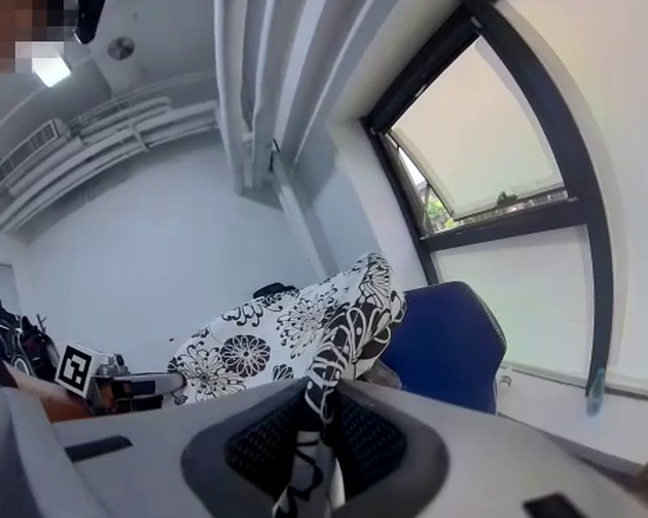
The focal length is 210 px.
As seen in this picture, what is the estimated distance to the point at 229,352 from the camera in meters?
0.29

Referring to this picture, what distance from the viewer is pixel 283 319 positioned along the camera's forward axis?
30.9 centimetres

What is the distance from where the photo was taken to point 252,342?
0.966 feet

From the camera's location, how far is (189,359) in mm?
266

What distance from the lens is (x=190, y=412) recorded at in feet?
0.19

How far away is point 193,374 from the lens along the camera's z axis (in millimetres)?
256

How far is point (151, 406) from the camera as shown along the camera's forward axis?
211mm

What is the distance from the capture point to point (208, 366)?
0.27 metres

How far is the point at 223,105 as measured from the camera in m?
0.95
